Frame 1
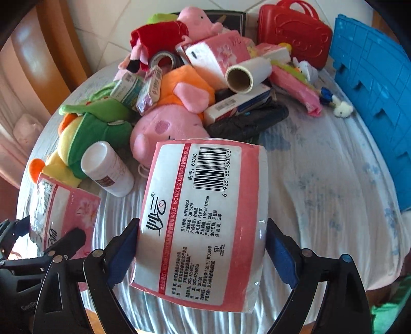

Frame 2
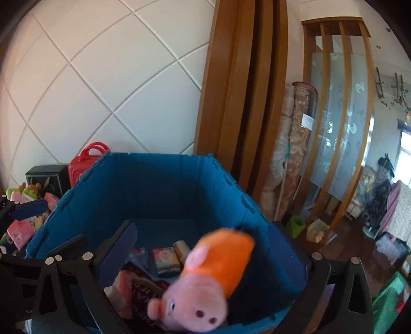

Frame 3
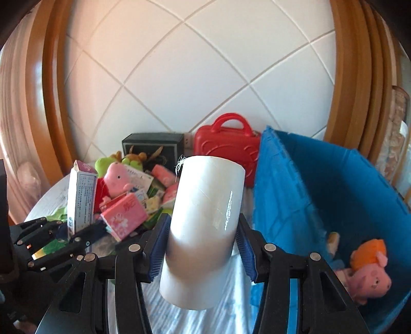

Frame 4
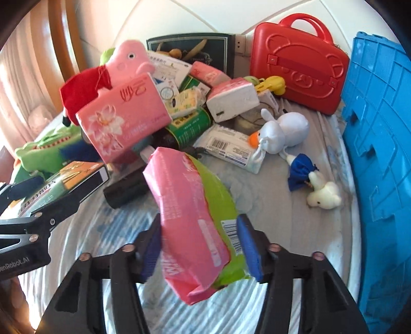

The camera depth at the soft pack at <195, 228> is 4.4 in.
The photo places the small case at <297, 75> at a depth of 12.2 in.
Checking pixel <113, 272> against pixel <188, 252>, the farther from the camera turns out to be pixel <188, 252>.
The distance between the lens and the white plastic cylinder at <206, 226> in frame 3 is 3.9 in.
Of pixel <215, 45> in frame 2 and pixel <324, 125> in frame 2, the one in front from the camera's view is pixel <215, 45> in frame 2.
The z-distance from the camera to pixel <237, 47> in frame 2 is 22.7 in.
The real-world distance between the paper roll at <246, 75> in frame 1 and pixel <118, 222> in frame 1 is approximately 11.5 in.
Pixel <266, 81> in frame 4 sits 13.0 in from the camera.
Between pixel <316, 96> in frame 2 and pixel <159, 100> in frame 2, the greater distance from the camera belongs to pixel <316, 96> in frame 2.
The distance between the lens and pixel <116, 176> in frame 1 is 6.7 in.
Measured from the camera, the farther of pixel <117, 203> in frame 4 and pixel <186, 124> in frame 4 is pixel <186, 124> in frame 4.
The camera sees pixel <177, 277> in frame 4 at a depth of 3.8 in.
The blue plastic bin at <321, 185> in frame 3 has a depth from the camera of 18.5 in.
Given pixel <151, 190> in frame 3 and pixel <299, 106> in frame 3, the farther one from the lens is pixel <299, 106> in frame 3.
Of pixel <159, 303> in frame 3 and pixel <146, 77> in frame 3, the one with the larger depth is pixel <146, 77> in frame 3.
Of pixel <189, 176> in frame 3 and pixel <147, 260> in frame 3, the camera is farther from pixel <189, 176> in frame 3.
